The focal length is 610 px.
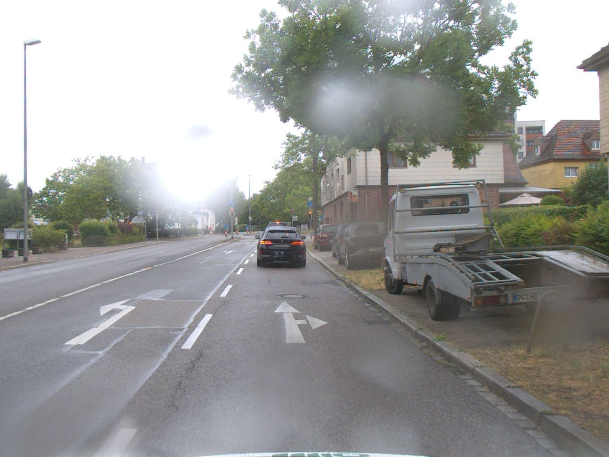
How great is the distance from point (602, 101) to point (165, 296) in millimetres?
16032

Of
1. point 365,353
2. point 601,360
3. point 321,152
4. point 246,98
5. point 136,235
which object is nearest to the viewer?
point 601,360

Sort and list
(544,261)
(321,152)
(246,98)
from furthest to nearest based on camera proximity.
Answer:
1. (321,152)
2. (246,98)
3. (544,261)

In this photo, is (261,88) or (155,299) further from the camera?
(261,88)

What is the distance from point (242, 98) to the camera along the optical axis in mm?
17551

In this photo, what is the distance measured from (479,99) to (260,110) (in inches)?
241

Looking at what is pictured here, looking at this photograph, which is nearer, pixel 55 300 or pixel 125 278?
pixel 55 300

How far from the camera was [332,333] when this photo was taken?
348 inches

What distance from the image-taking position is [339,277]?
18.5 metres

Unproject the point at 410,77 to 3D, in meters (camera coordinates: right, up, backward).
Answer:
(2.52, 3.40, -14.61)

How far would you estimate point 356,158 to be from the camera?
40.3m

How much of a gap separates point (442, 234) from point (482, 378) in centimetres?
628

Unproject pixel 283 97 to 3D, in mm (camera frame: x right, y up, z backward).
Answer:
(-605, 3568, -17515)

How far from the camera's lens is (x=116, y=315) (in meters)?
10.2

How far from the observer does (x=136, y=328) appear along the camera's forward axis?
897cm

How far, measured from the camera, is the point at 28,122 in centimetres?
2967

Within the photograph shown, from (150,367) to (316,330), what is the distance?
10.5 feet

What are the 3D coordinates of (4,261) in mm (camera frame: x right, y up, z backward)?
(-14199, -1484, -28761)

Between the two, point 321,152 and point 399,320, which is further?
point 321,152

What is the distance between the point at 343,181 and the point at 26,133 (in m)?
24.2

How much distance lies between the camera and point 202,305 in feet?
38.5

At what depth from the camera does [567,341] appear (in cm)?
724

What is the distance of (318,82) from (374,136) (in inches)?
90.1
